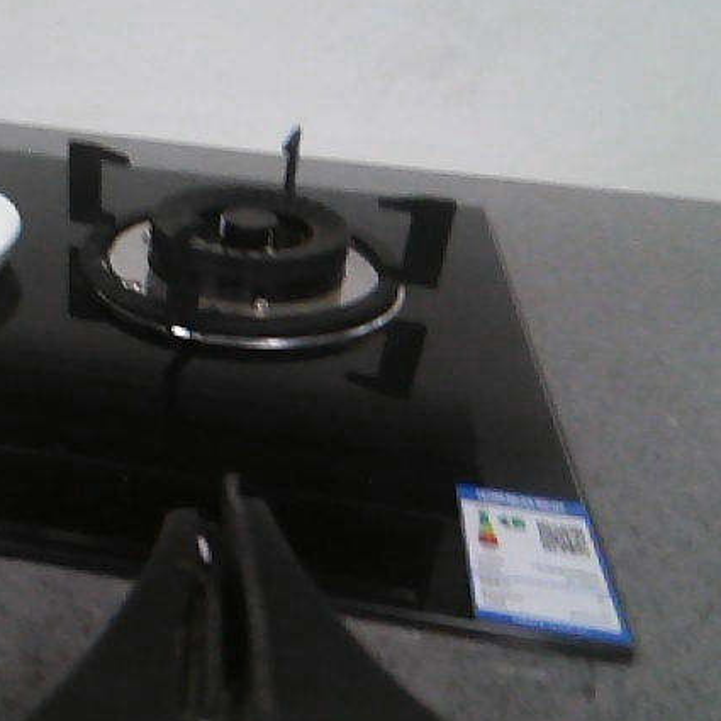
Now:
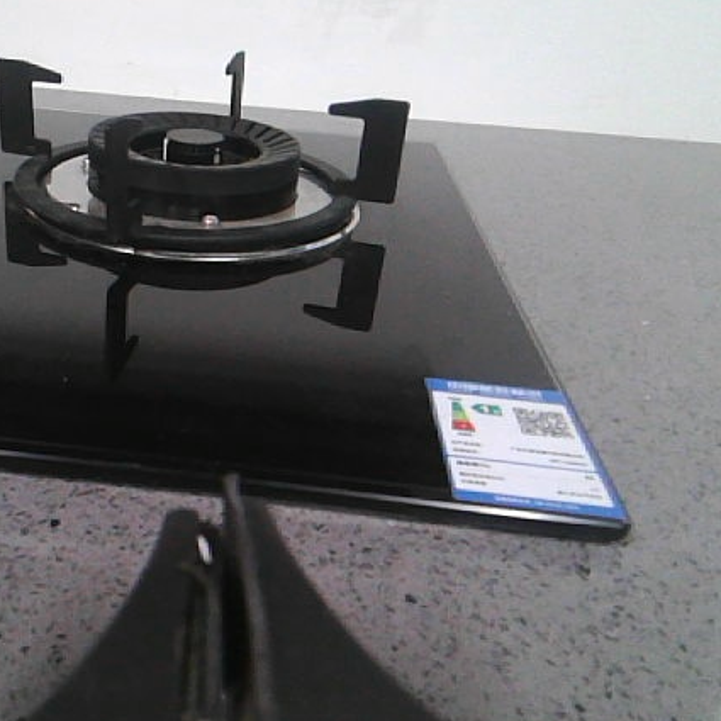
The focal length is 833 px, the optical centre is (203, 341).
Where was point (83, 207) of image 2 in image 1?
[144, 286]
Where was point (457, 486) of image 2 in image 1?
[478, 604]
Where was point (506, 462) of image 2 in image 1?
[525, 580]
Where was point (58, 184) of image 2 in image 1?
[120, 256]
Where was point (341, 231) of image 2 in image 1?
[385, 314]
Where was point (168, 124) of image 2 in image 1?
[225, 199]
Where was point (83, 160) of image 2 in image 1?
[145, 230]
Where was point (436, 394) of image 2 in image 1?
[465, 503]
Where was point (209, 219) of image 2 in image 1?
[260, 302]
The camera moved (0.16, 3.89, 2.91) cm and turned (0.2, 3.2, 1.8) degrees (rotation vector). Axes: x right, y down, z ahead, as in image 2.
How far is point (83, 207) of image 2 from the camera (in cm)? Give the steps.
In image 1: (144, 286)
Lens distortion: small
Corrected for the turn = (144, 286) rotated by (-0.2, -3.2, -1.8) degrees = (95, 291)
Disparity in y = 291 - 207 = 84 px
Pixels from centre = 291 - 341 = -50 px
Depth = (focal length · move down - pixels from centre · move ahead) / disparity = (833 · 3.89 - (-50) · 2.91) / 84 = (3240.37 - (-145.5)) / 84 = 3385.87 / 84 = 40.3 cm
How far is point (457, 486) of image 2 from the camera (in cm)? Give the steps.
In image 1: (478, 604)
Lens distortion: small
Corrected for the turn = (478, 604) rotated by (-0.2, -3.2, -1.8) degrees = (436, 595)
Disparity in y = 595 - 486 = 109 px
Pixels from centre = 595 - 341 = 254 px
Depth = (focal length · move down - pixels from centre · move ahead) / disparity = (833 · 3.89 - 254 · 2.91) / 109 = (3240.37 - 739.14) / 109 = 2501.23 / 109 = 22.9 cm
